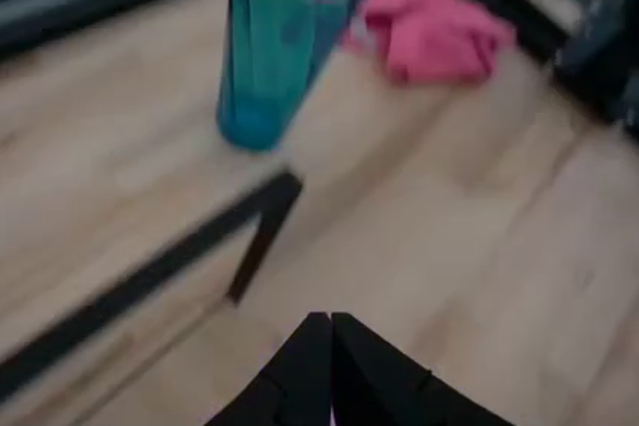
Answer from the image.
How far is the teal tumbler from where the fingertips are in centimetres?
Answer: About 25.2 cm from the teal tumbler.
